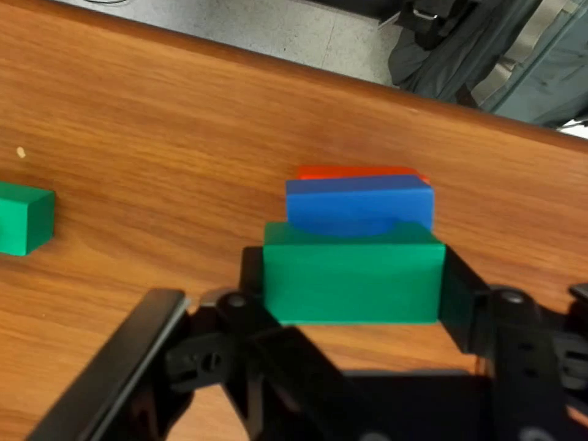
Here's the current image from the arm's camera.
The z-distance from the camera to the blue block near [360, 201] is 0.172 meters.
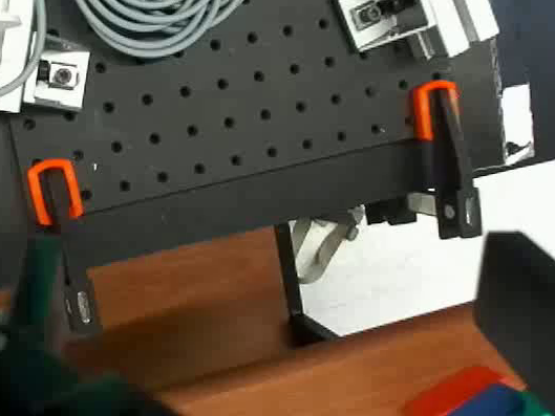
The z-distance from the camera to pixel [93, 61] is 0.470 meters.
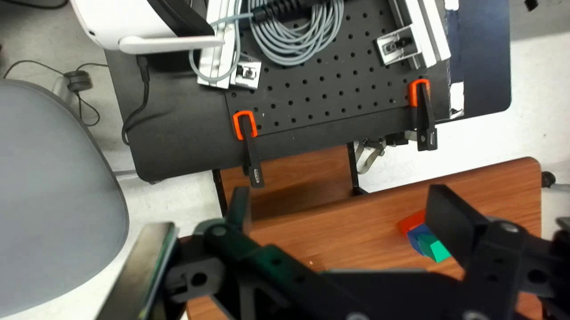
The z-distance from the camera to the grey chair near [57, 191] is 0.662 meters.
